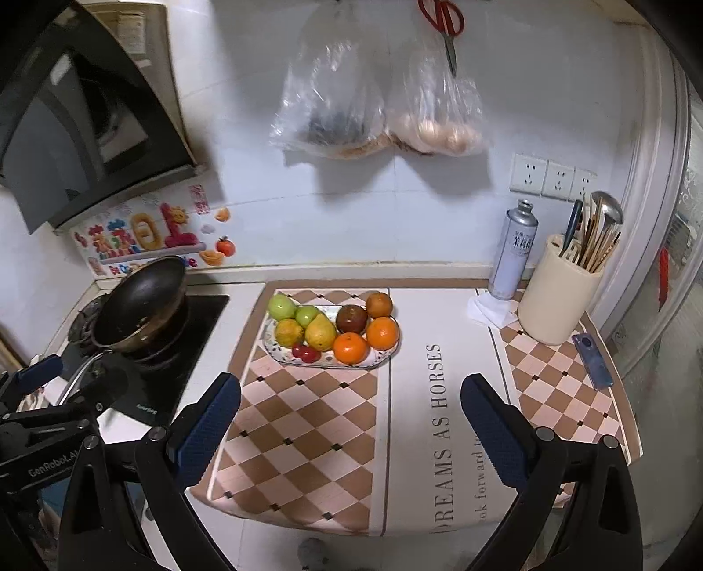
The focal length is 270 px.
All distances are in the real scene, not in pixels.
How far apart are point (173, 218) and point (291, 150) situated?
1.286ft

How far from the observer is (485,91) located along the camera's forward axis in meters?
0.36

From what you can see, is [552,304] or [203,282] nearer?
[552,304]

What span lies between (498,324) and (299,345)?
428 mm

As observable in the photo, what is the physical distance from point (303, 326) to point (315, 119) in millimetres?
384

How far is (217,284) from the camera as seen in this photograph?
2.446 ft

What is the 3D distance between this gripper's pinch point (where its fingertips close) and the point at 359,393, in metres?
0.36

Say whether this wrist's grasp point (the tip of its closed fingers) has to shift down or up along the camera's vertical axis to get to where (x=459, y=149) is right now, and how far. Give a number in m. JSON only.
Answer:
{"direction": "up", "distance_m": 0.282}

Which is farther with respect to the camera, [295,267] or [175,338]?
[295,267]

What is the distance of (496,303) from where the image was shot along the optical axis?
1.916 feet

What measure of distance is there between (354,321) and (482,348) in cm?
27.2

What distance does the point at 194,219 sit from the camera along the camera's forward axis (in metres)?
0.62

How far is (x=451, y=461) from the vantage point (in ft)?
1.16

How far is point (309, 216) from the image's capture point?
60.3 centimetres

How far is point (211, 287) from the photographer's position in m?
0.74

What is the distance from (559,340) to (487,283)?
249mm

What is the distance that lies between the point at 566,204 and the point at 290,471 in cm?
81.3

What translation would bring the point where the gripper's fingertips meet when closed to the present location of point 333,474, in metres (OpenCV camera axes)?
(-0.026, 0.236, 0.230)

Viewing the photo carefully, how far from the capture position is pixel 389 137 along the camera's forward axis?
0.43 m

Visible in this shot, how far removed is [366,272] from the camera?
0.69 metres

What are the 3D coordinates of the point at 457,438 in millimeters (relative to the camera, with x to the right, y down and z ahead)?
(177, 230, 382)

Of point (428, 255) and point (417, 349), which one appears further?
point (428, 255)

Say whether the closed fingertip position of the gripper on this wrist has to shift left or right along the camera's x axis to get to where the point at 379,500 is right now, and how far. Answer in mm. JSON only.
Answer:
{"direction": "right", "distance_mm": 43}

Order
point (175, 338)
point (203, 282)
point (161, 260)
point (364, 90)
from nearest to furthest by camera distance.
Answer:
point (364, 90)
point (175, 338)
point (161, 260)
point (203, 282)

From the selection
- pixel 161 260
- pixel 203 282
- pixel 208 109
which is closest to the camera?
pixel 208 109

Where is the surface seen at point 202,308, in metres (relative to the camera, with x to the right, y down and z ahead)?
(-0.403, 0.025, 0.668)

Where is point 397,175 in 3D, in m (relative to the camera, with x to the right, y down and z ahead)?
(0.100, -0.256, 0.516)
